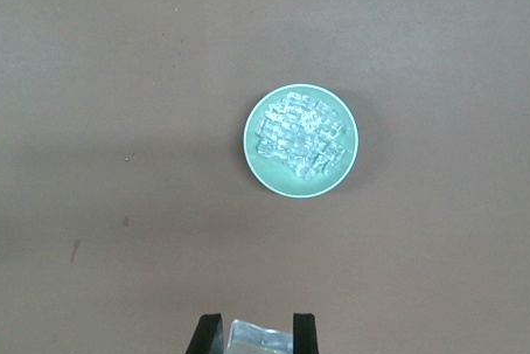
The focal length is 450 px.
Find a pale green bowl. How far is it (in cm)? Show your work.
Position in the image: (274, 174)
Opposite edges: (243, 141), (357, 141)
Apparent size = 357 − 243 = 114 px
Physical size ≈ 13.7 cm
Distance from the camera = focal length × physical size ÷ apparent size = 450 × 13.7 ÷ 114 = 54.1 cm
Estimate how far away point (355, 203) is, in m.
0.599
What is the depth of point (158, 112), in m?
0.582
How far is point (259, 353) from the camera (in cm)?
16.7
